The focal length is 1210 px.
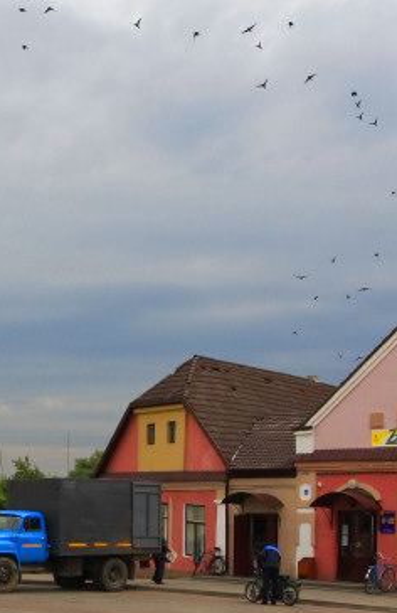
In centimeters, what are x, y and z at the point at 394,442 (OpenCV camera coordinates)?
(600, 416, 3733)

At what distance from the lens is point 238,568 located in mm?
42096

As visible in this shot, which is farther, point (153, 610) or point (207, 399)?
point (207, 399)

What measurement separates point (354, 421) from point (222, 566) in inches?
283

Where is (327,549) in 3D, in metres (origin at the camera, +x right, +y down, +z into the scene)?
(4.09, 7.75, 38.79)

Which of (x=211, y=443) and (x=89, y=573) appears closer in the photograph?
(x=89, y=573)

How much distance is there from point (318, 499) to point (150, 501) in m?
5.33

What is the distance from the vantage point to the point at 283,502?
1595 inches

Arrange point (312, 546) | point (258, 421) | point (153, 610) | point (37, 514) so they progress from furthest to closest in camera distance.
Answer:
point (258, 421), point (312, 546), point (37, 514), point (153, 610)

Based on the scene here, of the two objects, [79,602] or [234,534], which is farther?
[234,534]

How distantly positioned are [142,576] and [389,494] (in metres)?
9.24

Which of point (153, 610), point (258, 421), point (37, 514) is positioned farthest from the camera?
point (258, 421)

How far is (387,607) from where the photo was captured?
29.4 m

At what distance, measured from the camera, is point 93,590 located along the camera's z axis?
34.5 meters

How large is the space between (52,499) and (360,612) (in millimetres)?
9364

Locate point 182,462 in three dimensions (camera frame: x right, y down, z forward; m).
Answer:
(-0.59, 5.72, 44.66)

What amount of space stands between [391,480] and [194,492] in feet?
30.0

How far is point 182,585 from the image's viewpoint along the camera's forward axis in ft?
120

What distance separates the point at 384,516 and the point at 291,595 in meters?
7.78

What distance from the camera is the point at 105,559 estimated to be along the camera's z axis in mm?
34161

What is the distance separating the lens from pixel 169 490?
4473 cm

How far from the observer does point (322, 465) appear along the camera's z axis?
39009mm

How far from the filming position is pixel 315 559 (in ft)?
128
